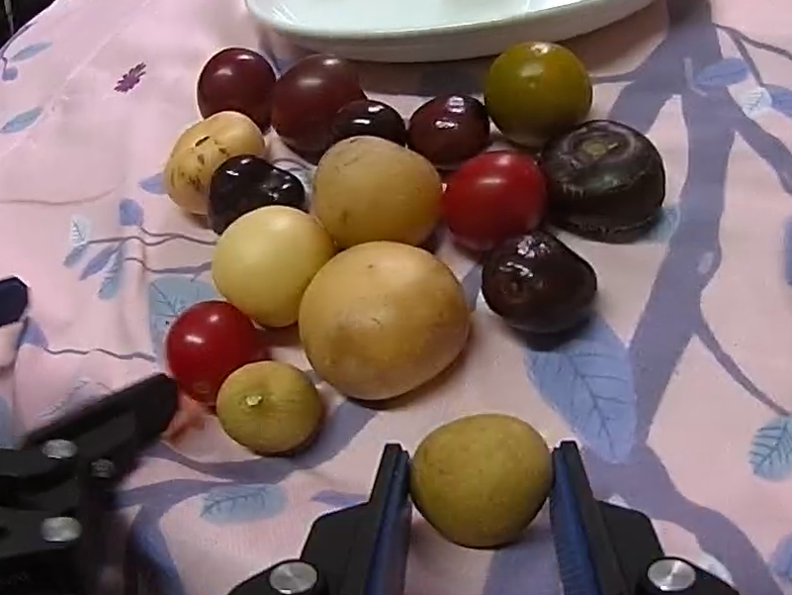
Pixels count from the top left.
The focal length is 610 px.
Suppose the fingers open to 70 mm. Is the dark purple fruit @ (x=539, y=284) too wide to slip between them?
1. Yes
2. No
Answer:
2
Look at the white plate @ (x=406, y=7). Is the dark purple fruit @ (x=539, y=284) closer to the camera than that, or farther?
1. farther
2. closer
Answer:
2
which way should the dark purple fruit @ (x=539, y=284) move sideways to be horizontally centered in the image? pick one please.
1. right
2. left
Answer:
2
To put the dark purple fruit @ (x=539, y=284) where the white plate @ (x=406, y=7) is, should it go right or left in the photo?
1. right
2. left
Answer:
2
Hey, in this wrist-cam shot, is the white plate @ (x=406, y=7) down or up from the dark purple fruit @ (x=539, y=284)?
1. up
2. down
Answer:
1
